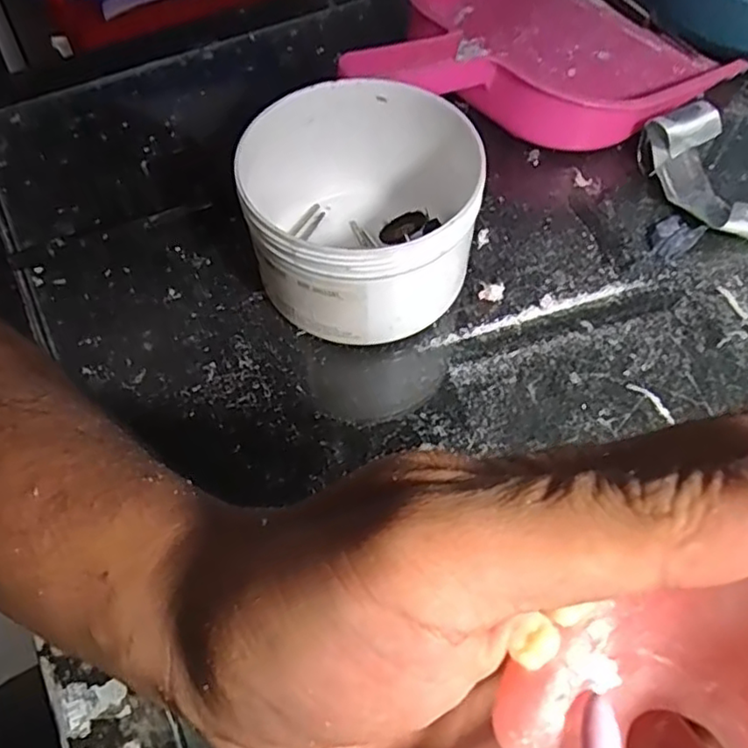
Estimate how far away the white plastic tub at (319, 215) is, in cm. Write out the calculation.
Opposite edges: (360, 79), (360, 346)
Physical size ≈ 10.7 cm
Size in pixels = 346 - 79 = 267 px
Focal length ≈ 650 px
Distance from the camera = focal length · physical size / size in pixels = 650 · 10.7 / 267 = 26.0 cm
